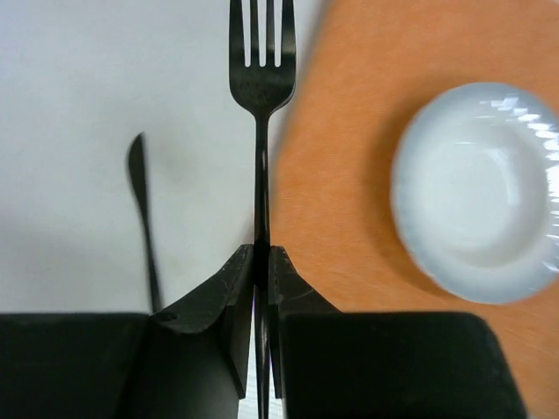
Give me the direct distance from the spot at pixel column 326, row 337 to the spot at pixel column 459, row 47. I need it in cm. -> 36.4 cm
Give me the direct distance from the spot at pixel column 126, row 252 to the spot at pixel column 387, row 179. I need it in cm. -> 22.3 cm
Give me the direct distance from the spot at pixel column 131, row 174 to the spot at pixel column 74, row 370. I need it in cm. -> 26.0 cm
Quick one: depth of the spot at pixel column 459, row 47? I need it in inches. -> 12.4 in
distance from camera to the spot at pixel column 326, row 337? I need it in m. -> 0.032 m
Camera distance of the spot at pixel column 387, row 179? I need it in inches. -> 11.7 in
